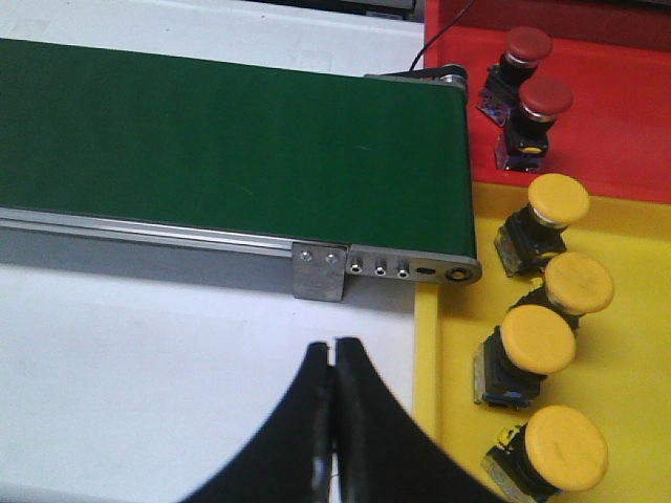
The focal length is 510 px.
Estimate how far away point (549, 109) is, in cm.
37.0
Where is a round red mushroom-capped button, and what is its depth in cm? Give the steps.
Location: (546, 96)
Edges: (520, 87), (570, 104)
Size in the image = √((570 − 520)² + (104 − 87)²) = 53 px
Actual size ≈ 3.7 cm
Distance = focal length × actual size ÷ size in the image = 510 × 3.7 ÷ 53 = 35.6 cm
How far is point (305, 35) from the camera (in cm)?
52.6
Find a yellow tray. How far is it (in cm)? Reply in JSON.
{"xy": [615, 381], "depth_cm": 34.0}
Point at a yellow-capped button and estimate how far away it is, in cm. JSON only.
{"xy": [567, 447], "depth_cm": 24.1}
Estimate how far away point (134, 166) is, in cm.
32.7
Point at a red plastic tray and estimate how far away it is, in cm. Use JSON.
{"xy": [611, 141], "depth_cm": 46.1}
